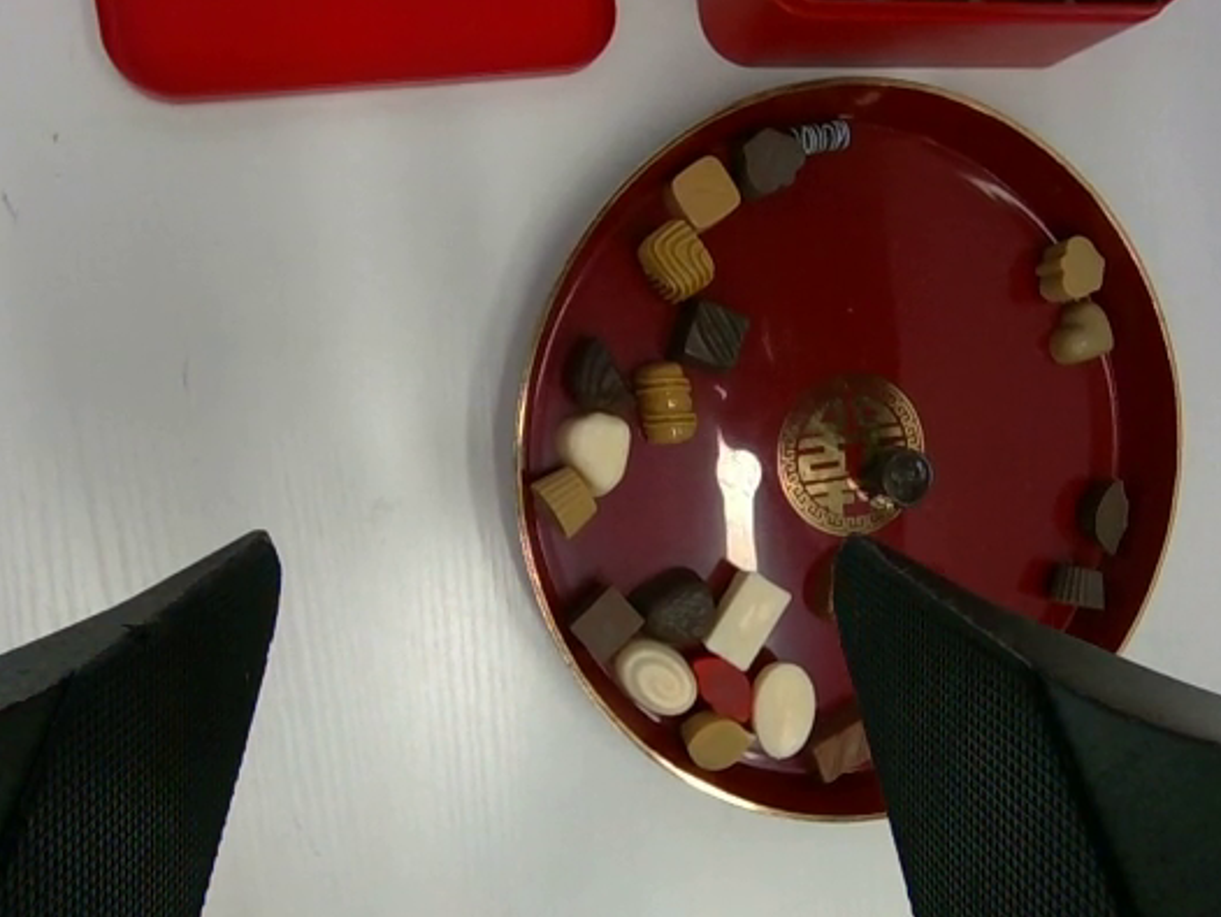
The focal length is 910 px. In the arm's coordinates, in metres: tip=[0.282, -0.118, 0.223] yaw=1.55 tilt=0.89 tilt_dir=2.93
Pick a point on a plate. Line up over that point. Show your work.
Plate: at (948, 282)
Going straight down, the gripper lands at: (437, 493)
Error right in the picture ≈ 0.220 m
Error up in the picture ≈ 0.090 m
Picture right, in the arm's axes = (cos(yaw), sin(yaw)) = (cos(1.55), sin(1.55)) = (0.021, 1.000)
Picture up, in the arm's axes = (-sin(yaw), cos(yaw)) = (-1.000, 0.021)
Move = error right * picture right + error up * picture up = 0.220 * (0.021, 1.000) + 0.090 * (-1.000, 0.021) = (-0.085, 0.222) m
Target = tip + move = (0.282, -0.118) + (-0.085, 0.222) = (0.197, 0.104) m
Distance to move = sqrt((-0.085)^2 + 0.222^2) = 0.238 m
Already lined up (within 0.02 m)? 0.238 >= 0.02, so no
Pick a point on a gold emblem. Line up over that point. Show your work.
Gold emblem: at (848, 453)
Going straight down, the gripper lands at: (437, 493)
Error right in the picture ≈ 0.173 m
Error up in the picture ≈ 0.015 m
Picture right, in the arm's axes = (cos(yaw), sin(yaw)) = (cos(1.55), sin(1.55)) = (0.021, 1.000)
Picture up, in the arm's axes = (-sin(yaw), cos(yaw)) = (-1.000, 0.021)
Move = error right * picture right + error up * picture up = 0.173 * (0.021, 1.000) + 0.015 * (-1.000, 0.021) = (-0.011, 0.173) m
Target = tip + move = (0.282, -0.118) + (-0.011, 0.173) = (0.271, 0.055) m
Distance to move = sqrt((-0.011)^2 + 0.173^2) = 0.173 m
Already lined up (within 0.02 m)? 0.173 >= 0.02, so no
